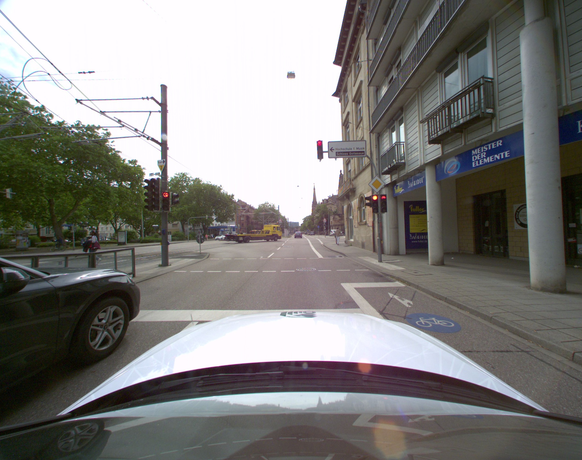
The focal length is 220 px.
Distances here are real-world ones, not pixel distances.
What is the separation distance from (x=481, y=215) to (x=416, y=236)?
3.09m

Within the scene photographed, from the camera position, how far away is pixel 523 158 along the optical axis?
4897mm

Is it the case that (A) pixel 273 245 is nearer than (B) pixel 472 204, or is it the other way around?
(B) pixel 472 204

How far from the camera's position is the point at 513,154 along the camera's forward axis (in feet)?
18.6

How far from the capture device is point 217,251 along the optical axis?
17.2 m

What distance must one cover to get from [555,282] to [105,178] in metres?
43.0

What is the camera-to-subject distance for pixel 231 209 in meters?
74.8

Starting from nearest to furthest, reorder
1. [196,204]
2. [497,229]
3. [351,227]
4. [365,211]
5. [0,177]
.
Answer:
[497,229] → [365,211] → [351,227] → [0,177] → [196,204]

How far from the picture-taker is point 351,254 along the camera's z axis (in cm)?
1297

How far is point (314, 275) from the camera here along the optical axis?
7303mm

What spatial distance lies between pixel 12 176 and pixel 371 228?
117 feet

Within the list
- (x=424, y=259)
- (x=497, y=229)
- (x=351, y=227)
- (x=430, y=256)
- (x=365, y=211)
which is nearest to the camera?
(x=430, y=256)

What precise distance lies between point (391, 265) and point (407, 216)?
15.4ft

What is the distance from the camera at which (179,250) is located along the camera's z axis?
1923 centimetres

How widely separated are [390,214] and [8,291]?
12930 millimetres

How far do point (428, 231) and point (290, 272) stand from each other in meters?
5.64

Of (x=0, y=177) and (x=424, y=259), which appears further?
(x=0, y=177)

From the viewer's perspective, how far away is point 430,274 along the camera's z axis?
6.59m

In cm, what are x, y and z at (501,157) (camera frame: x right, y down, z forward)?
(562, -192, 592)

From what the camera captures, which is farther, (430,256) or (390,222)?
(390,222)

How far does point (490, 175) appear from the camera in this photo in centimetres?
1000

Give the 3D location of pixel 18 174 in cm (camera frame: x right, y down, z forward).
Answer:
(-2841, -550, 2241)

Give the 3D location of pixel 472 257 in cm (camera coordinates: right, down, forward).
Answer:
(787, 127, 964)
